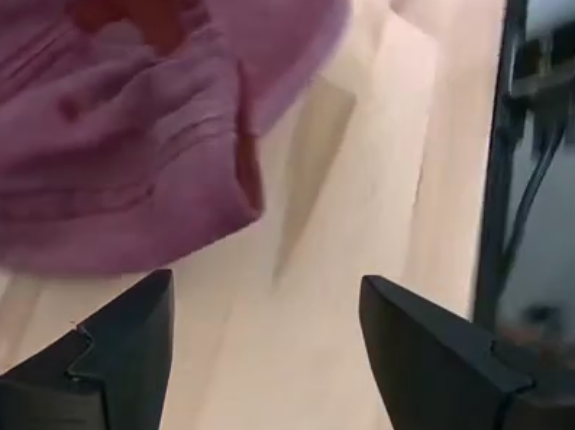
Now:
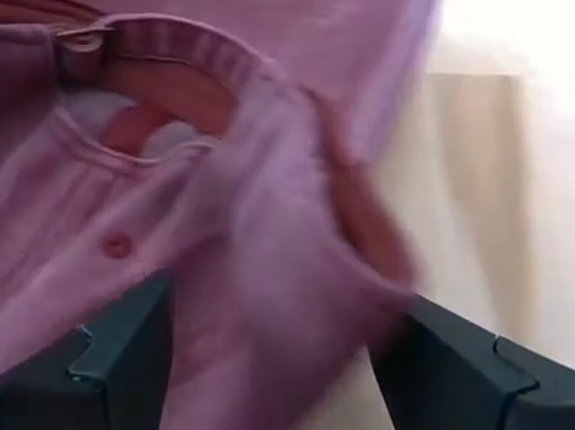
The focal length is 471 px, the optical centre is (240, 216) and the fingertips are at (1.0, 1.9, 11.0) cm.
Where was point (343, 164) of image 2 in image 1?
[247, 133]
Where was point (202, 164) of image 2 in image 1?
[143, 72]
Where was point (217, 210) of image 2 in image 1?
[144, 111]
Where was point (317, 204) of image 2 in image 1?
[222, 157]
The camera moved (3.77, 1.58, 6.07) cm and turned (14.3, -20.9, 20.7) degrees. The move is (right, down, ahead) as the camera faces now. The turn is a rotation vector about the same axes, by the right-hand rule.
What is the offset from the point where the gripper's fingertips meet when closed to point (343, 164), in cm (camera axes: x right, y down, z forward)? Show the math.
Match in image 1: (247, 133)
Lens distortion: small
With the camera's turn undone = (247, 133) rotated by (-14.3, 20.9, -20.7) degrees = (413, 219)
Parallax in x = 413 - 343 = 70 px
Pixels from centre = 413 - 240 = 173 px
Depth = (focal length * move right - pixels from centre * move ahead) / parallax = (471 * 3.77 - 173 * 6.07) / 70 = (1775.67 - 1050.11) / 70 = 725.56 / 70 = 10.4 cm
Right of the camera = (x - centre x) * depth / focal length = (343 - 240) * 10.4 / 471 = 2.3 cm
Down from the camera = (y - centre y) * depth / focal length = (164 - 216) * 10.4 / 471 = -1.1 cm
Offset = (right, down, depth) - fingertips = (2.3, -1.1, 10.4) - (1.0, 1.9, 11.0) = (1.3, -3.0, -0.6) cm
If I closed now, would that point be between the fingertips? no
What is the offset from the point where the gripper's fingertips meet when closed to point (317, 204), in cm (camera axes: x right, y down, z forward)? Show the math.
Match in image 1: (222, 157)
Lens distortion: small
With the camera's turn undone = (222, 157) rotated by (-14.3, 20.9, -20.7) degrees = (397, 252)
Parallax in x = 397 - 317 = 80 px
Pixels from centre = 397 - 240 = 157 px
Depth = (focal length * move right - pixels from centre * move ahead) / parallax = (471 * 3.77 - 157 * 6.07) / 80 = (1775.67 - 952.99) / 80 = 822.68 / 80 = 10.3 cm
Right of the camera = (x - centre x) * depth / focal length = (317 - 240) * 10.3 / 471 = 1.7 cm
Down from the camera = (y - centre y) * depth / focal length = (204 - 216) * 10.3 / 471 = -0.3 cm
Offset = (right, down, depth) - fingertips = (1.7, -0.3, 10.3) - (1.0, 1.9, 11.0) = (0.7, -2.2, -0.7) cm
If I closed now, would that point be between the fingertips? no
